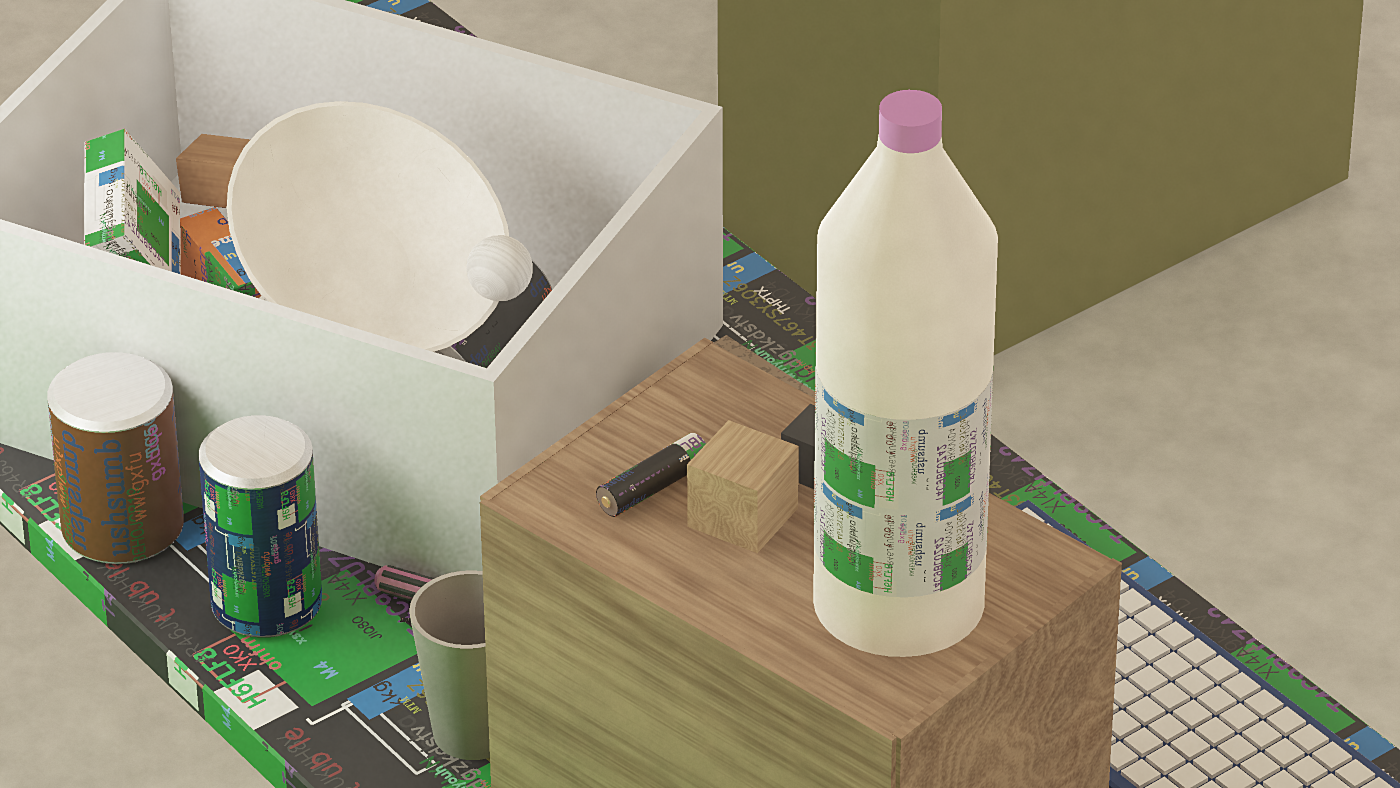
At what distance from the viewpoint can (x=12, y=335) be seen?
3.245 m

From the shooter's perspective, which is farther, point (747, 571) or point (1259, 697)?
point (1259, 697)

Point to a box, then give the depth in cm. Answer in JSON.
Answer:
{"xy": [130, 203], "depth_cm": 329.4}

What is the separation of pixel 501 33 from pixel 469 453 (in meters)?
2.152

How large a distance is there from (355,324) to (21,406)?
0.217 meters

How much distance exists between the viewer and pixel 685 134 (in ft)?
10.721

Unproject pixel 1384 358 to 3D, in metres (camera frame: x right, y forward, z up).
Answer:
(0.617, 4.835, 0.032)

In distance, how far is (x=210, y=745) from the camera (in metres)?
4.442

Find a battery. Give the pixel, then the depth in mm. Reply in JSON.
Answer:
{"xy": [648, 476], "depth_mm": 2808}

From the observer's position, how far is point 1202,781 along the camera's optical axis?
9.975 ft

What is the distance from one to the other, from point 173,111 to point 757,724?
90.4 cm

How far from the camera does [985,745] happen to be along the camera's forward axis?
9.006 feet

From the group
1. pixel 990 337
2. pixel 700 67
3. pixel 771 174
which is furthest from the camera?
pixel 700 67

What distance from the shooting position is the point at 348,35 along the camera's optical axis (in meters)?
3.385

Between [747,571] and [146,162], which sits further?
[146,162]

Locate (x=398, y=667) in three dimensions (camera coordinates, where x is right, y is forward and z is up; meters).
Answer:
(-0.177, 3.144, -0.160)

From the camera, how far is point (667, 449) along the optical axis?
9.262 feet

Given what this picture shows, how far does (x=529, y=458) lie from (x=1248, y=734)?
0.453 meters

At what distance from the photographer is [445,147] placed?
3279 mm
